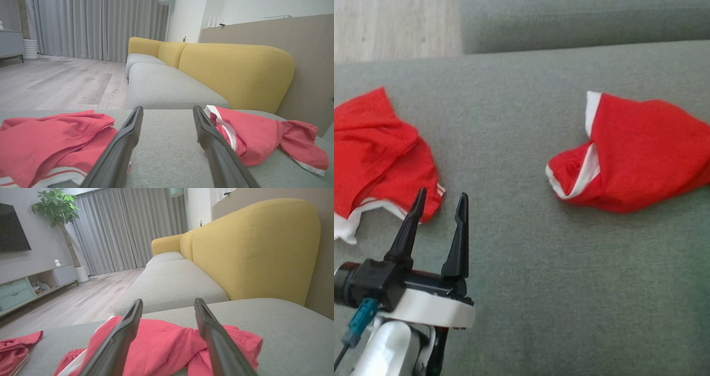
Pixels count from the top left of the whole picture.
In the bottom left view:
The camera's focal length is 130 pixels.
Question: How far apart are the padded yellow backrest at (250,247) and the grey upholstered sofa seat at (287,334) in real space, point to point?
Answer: roughly 33.3cm

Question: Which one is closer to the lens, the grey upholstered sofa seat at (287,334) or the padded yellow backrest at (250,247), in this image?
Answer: the grey upholstered sofa seat

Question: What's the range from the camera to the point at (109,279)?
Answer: roughly 291.0cm

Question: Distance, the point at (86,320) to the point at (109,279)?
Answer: roughly 182.1cm

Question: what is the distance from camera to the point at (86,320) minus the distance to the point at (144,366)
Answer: roughly 107.3cm

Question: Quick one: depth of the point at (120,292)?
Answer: roughly 187.4cm

